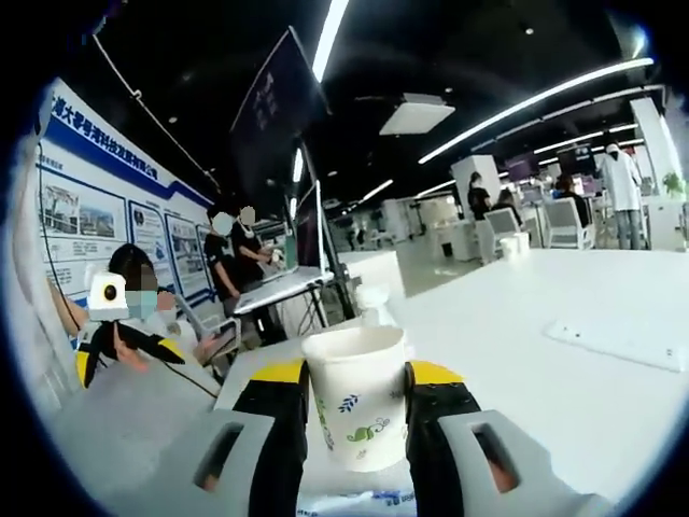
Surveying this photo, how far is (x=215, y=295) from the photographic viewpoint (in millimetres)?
3184

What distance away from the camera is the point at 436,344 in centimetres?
38.7

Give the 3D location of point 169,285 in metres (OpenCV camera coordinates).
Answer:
(-1.978, 0.247, 1.818)

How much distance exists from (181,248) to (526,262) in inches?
130.85

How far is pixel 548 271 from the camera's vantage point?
501 mm

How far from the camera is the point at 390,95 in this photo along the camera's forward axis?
2.420 m

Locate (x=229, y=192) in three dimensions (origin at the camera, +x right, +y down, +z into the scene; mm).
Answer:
(-2669, -1502, 4152)

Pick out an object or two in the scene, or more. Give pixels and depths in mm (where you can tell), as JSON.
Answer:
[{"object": "poster wall", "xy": [97, 237]}, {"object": "flat white sheet", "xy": [614, 345]}, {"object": "cup", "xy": [361, 393], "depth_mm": 89}]

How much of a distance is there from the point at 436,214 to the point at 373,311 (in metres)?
5.335

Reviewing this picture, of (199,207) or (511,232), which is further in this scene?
(199,207)

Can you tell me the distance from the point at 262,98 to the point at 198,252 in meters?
3.153

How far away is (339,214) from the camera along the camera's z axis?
5.021 meters

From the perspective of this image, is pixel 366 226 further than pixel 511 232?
Yes

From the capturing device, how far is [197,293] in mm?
2521

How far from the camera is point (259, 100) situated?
0.552m

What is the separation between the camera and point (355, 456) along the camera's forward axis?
0.291 feet

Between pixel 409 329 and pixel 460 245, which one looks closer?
pixel 409 329

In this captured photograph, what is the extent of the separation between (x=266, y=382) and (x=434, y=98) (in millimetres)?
3554
